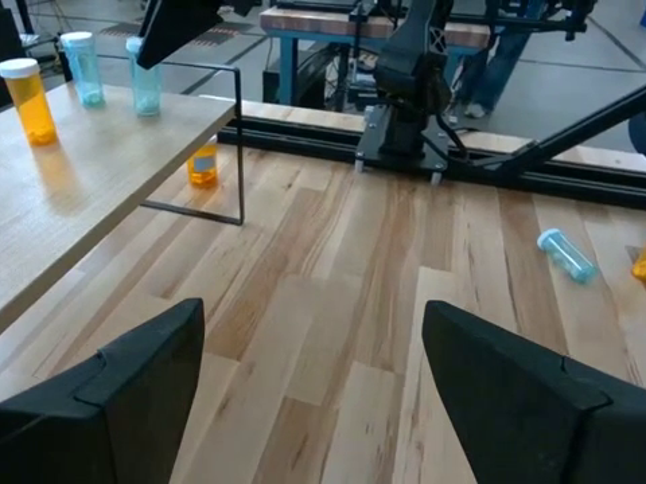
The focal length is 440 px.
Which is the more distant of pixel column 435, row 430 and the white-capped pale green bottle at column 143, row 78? Looking at pixel column 435, row 430 and the white-capped pale green bottle at column 143, row 78, the one further back is the white-capped pale green bottle at column 143, row 78.
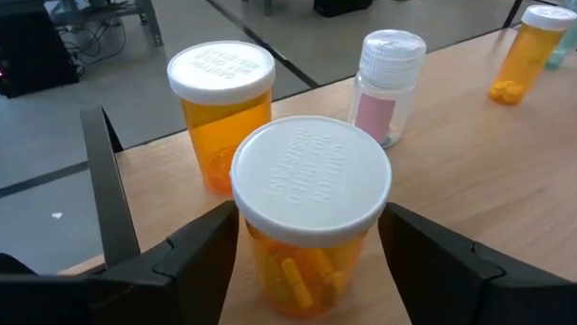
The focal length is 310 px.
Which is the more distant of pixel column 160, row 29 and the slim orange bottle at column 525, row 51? Looking at pixel column 160, row 29 and the slim orange bottle at column 525, row 51, the one further back is pixel column 160, row 29.
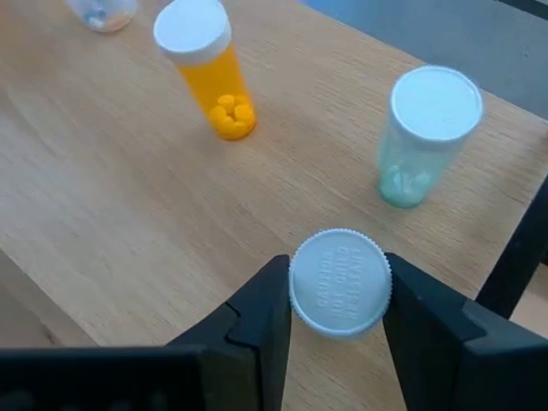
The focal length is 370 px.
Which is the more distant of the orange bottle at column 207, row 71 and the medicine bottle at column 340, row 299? Looking at the orange bottle at column 207, row 71 and the medicine bottle at column 340, row 299, the one further back is the orange bottle.
